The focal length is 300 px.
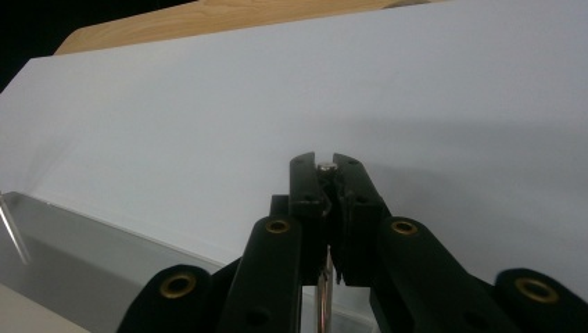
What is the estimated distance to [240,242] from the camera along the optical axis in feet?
0.516

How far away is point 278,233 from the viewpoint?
7.1 centimetres

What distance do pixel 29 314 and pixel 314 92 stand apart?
23.5 centimetres

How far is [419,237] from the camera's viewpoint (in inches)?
2.65

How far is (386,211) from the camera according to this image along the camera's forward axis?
0.254 ft

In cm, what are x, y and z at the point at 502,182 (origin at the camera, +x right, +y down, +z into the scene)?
(8.4, 0.7, 12.0)

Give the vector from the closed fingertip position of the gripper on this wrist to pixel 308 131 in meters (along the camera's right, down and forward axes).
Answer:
(0.000, -0.027, 0.061)

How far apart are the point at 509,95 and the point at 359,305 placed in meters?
0.115

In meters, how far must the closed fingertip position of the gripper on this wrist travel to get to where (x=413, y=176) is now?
0.051

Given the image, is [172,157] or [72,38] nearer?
[172,157]

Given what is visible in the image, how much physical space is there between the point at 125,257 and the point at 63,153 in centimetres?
16.4

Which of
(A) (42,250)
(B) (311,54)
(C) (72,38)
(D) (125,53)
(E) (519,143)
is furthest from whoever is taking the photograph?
(C) (72,38)

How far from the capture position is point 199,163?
7.81 inches

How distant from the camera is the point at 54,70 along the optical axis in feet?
1.314

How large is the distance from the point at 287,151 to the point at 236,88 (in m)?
0.077

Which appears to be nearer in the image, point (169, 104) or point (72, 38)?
point (169, 104)

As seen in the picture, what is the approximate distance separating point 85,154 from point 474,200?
0.295m

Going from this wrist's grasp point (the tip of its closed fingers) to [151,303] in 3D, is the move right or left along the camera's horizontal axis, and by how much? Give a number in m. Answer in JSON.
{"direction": "left", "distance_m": 0.034}

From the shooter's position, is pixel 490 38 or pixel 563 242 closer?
pixel 563 242

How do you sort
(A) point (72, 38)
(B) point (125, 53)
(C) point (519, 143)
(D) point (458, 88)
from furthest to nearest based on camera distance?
(A) point (72, 38) → (B) point (125, 53) → (D) point (458, 88) → (C) point (519, 143)

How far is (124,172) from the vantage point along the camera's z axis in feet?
0.748

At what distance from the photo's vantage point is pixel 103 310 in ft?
0.571

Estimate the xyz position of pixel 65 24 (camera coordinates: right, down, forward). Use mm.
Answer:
(-396, -247, 521)

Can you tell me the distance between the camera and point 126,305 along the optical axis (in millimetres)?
169

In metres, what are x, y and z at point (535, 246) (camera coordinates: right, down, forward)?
(0.087, 0.029, 0.107)

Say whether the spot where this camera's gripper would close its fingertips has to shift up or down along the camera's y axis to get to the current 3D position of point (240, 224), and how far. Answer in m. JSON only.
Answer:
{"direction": "down", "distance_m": 0.025}

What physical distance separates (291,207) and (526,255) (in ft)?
0.298
